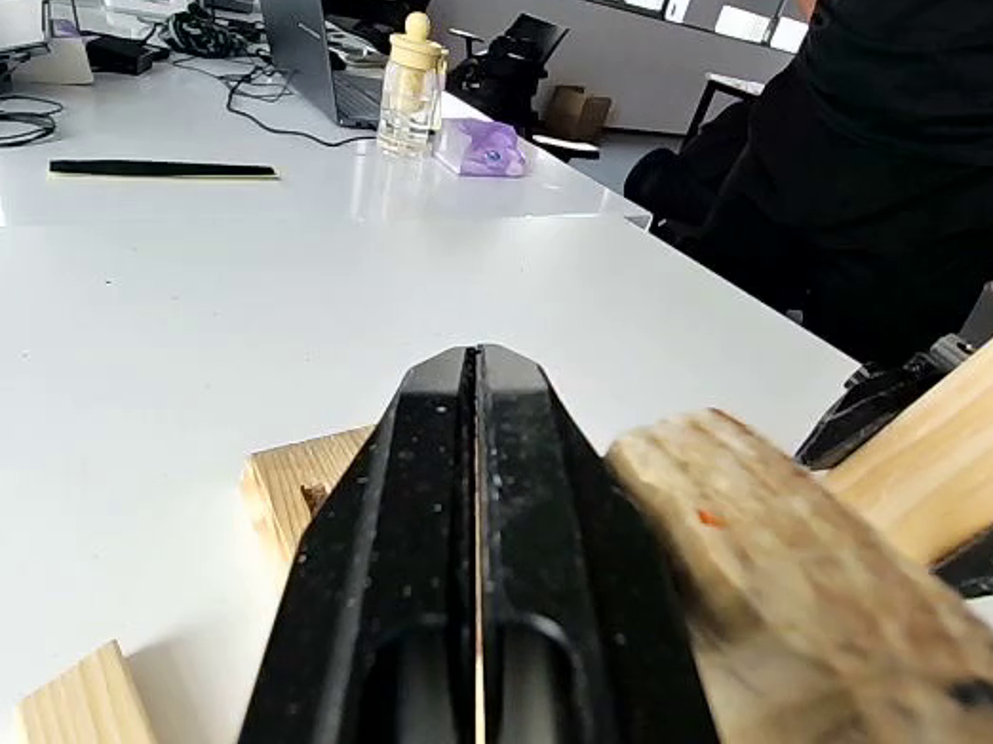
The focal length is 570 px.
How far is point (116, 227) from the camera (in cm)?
51.2
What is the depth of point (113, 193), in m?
0.564
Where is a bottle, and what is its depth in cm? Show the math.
Location: (409, 78)
Endpoints: (382, 79), (443, 86)
Span in pixels = sqrt((443 - 382)^2 + (86 - 79)^2) = 61 px
Real span ≈ 8.8 cm
Distance = focal length * real span / span in pixels = 570 * 8.8 / 61 = 82.2 cm
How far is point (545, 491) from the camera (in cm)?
6.2
